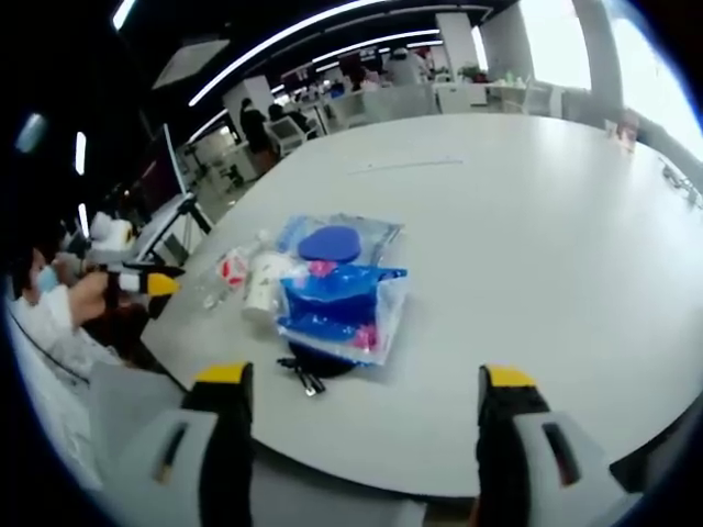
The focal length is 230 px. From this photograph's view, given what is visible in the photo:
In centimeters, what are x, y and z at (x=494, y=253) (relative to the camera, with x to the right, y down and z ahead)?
(16.9, -1.7, 25.8)

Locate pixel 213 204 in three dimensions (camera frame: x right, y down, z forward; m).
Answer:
(-3.047, -1.275, 3.900)

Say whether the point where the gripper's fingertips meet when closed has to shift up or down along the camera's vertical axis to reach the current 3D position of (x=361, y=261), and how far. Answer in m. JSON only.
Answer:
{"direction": "up", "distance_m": 0.062}

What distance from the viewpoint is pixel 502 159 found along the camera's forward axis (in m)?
0.418

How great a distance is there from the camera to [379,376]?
0.664 ft

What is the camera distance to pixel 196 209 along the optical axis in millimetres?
666

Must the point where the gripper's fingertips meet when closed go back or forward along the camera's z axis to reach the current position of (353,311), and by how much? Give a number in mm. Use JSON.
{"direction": "forward", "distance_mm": 87}

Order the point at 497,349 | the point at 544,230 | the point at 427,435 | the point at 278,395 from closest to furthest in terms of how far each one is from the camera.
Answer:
the point at 427,435, the point at 497,349, the point at 278,395, the point at 544,230

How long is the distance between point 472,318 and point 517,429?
0.175 m

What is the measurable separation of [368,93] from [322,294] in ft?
4.653

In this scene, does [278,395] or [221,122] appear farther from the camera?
[221,122]

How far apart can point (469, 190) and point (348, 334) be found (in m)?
0.326

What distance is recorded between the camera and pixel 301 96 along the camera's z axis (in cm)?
283.1

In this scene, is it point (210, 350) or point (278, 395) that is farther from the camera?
point (210, 350)

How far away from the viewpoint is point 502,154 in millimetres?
437

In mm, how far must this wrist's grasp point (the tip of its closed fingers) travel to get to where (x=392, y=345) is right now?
98

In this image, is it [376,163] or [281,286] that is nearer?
[281,286]

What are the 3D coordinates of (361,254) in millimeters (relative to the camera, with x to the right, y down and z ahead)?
(0, -17, 316)

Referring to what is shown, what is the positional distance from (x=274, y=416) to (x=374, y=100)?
1.529 meters

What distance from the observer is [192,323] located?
13.39 inches

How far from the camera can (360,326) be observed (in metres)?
0.213

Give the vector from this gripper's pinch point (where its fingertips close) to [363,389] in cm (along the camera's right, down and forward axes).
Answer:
(-1.0, 6.1, 6.9)

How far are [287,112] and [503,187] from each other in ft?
9.439

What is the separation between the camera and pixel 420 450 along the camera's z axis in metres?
0.141

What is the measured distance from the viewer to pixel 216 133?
13.930ft

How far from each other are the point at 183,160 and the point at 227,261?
598.2 cm

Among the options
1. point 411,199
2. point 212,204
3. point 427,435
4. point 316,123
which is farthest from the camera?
point 212,204
